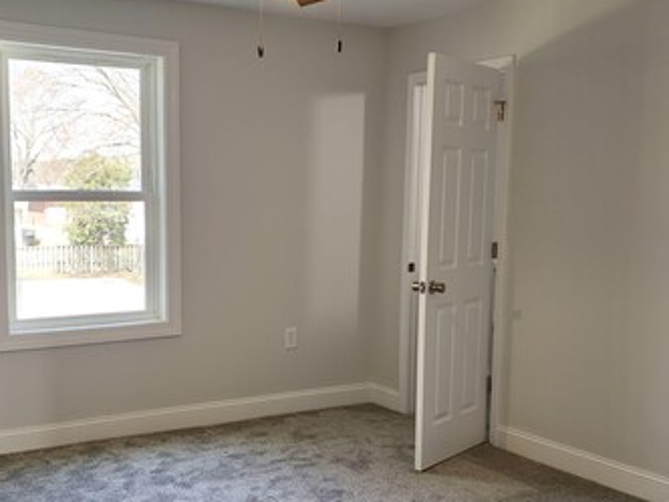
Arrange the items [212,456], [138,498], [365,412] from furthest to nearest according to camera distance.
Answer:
1. [365,412]
2. [212,456]
3. [138,498]

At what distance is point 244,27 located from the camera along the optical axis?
4.60m

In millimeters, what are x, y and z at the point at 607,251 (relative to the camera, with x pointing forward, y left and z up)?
(3909, -1297, -5)

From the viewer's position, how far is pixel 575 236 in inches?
159

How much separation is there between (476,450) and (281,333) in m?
1.37

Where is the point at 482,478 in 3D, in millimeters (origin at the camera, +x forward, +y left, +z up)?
(3882, -716, -1121)

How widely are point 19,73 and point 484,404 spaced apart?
3108 millimetres

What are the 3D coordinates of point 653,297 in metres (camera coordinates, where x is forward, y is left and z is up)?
(3.72, -1.44, -0.22)

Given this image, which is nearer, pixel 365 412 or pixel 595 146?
pixel 595 146

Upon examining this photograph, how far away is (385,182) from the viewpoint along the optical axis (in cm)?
522

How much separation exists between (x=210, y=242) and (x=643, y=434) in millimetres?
2474

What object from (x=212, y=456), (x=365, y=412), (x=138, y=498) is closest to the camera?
(x=138, y=498)

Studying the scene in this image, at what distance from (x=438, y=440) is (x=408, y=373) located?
100cm

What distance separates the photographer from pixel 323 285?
5064 millimetres

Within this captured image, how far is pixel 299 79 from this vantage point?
486 cm

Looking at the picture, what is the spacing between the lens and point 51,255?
4091mm

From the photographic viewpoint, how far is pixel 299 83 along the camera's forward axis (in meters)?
4.86

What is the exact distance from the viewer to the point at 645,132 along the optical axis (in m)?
3.75

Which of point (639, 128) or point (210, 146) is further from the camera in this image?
point (210, 146)

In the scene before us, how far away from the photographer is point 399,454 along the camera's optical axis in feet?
13.7

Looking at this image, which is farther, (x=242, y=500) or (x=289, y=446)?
(x=289, y=446)

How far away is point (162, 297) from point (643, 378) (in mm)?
2534

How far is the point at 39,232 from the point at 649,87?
121 inches
